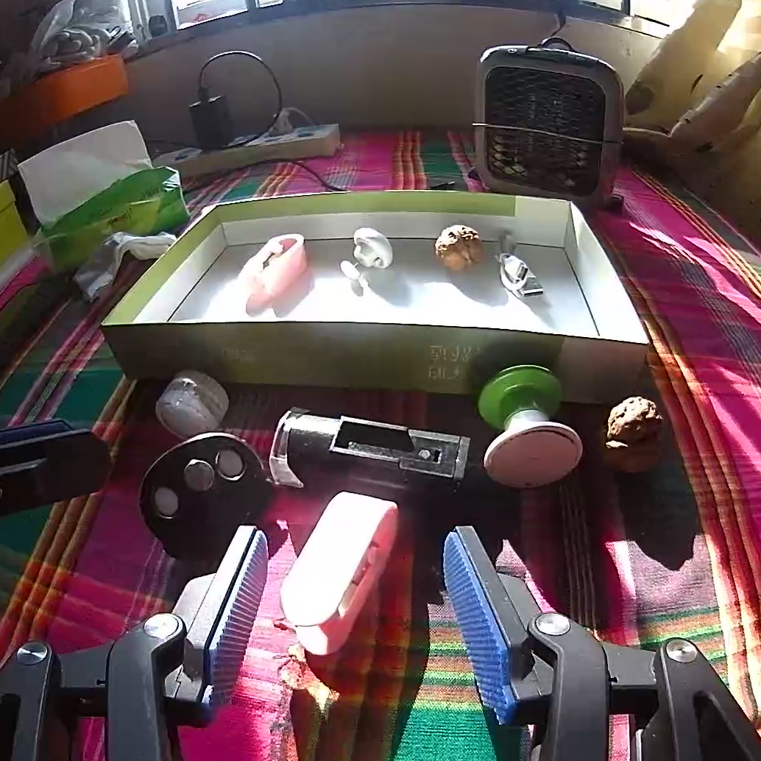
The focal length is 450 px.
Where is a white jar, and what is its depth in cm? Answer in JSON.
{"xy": [191, 402], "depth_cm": 16.8}
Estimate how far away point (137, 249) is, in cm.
28.8
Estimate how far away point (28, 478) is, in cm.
9.5
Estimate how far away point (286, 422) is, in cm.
15.7
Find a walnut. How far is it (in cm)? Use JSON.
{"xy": [635, 431], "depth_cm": 13.4}
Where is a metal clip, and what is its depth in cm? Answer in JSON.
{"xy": [521, 277], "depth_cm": 22.1}
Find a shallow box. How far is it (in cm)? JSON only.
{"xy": [319, 358], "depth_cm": 18.0}
